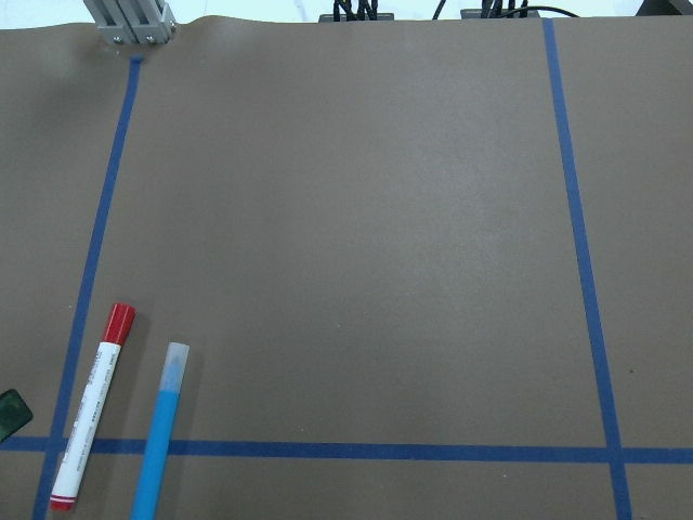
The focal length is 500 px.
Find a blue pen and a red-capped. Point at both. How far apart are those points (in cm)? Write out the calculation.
Blue pen: pixel (177, 356), depth ≈ 37.1 cm
Red-capped: pixel (119, 324), depth ≈ 38.2 cm
Gap in the image plane ≈ 5.3 cm
Depth gap = 38.2 - 37.1 = 1.1 cm
Distance = sqrt(gap in the image plane^2 + depth gap^2) = sqrt(5.3^2 + 1.1^2) = 5.4 cm
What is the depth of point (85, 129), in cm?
46.4
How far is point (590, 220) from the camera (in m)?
0.41
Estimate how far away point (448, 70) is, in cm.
47.1
